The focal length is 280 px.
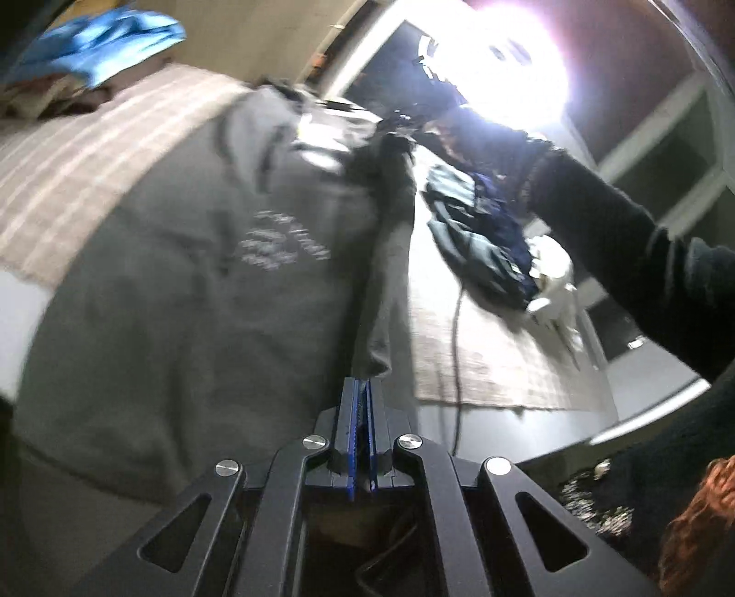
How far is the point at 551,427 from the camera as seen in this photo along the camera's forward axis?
0.36 meters

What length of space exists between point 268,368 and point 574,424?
2.016 ft

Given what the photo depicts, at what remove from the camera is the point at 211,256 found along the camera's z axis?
171 millimetres

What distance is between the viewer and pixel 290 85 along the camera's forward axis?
45.6 centimetres

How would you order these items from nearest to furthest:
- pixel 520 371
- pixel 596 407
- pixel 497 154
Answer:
pixel 497 154 < pixel 520 371 < pixel 596 407

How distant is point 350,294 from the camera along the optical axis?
22.5cm

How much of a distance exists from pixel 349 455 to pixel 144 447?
0.368ft

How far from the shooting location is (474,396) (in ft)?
0.89

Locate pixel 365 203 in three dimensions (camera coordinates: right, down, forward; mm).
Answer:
(2, -125, 314)

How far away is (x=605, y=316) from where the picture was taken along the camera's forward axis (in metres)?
1.28

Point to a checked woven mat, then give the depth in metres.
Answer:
[496,368], 0.325 metres

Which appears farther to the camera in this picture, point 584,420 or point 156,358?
point 584,420

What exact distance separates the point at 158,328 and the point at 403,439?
0.14m

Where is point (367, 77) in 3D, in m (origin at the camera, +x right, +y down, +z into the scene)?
(0.007, -0.601, 0.547)

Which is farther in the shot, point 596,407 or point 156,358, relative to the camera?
point 596,407

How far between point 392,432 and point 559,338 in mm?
726

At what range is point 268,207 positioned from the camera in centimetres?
22.4

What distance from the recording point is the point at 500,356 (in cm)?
34.8

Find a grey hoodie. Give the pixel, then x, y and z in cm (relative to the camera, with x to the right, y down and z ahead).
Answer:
(207, 276), at (-10.2, -2.2, 16.3)
